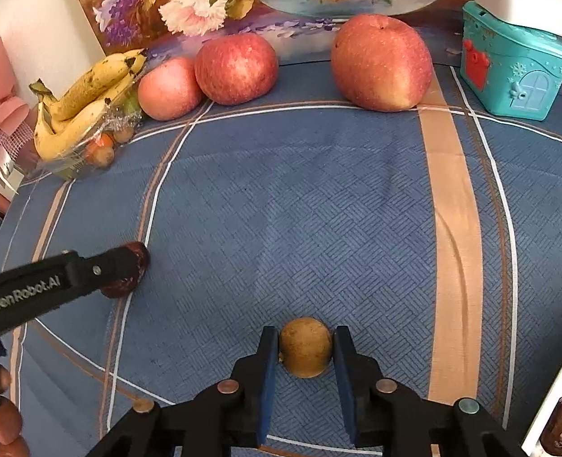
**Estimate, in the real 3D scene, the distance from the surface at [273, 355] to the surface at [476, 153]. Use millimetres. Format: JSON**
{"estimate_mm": 169}

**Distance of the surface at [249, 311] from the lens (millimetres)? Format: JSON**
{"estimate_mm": 140}

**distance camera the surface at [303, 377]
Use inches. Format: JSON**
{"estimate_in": 4}

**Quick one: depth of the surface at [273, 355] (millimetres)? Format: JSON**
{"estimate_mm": 97}

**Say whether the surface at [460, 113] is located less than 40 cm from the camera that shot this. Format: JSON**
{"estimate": true}

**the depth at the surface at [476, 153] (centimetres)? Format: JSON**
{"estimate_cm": 14}

